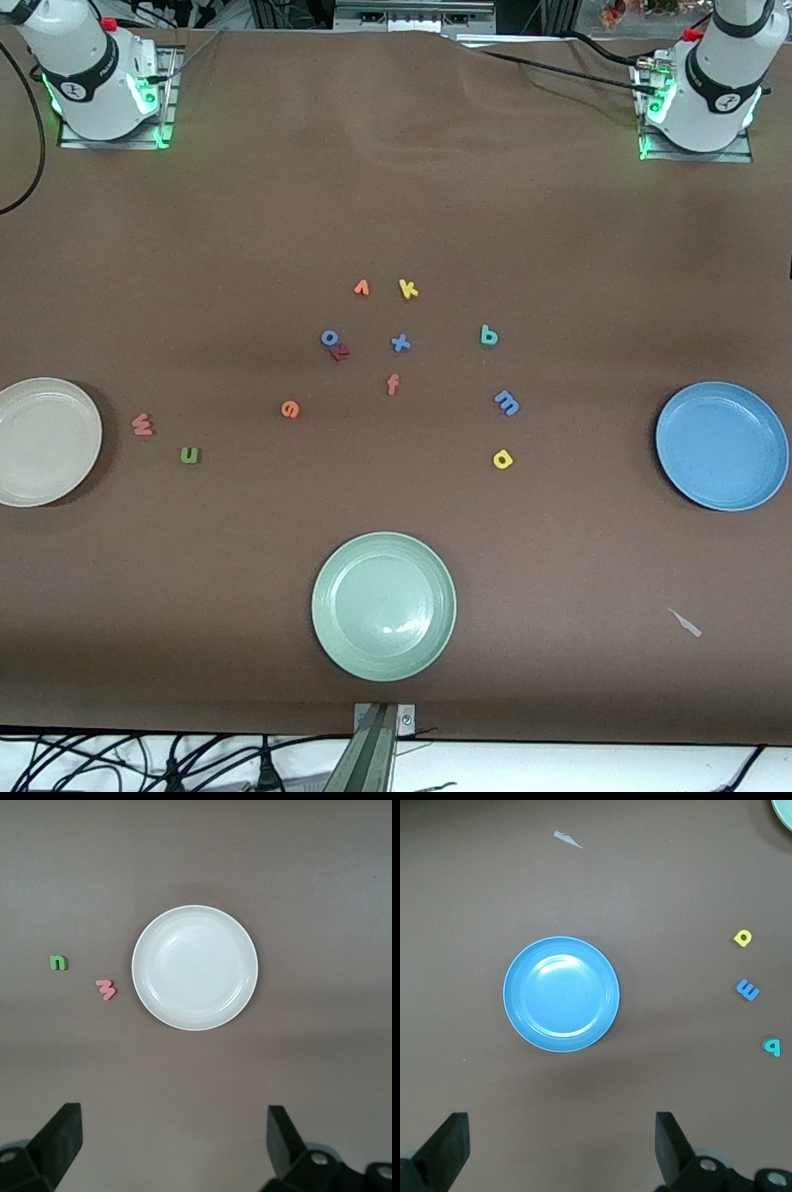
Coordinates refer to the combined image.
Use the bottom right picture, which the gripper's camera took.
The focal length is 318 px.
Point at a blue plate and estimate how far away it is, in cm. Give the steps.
Location: (562, 995)
Opposite edges: (503, 994), (620, 994)
Size in pixels = 620 - 503 = 117 px
Physical size ≈ 19.9 cm
Depth = focal length * physical size / size in pixels = 318 * 19.9 / 117 = 54.1 cm
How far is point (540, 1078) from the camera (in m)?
0.58
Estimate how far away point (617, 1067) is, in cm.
57.2
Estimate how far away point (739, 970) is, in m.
0.54
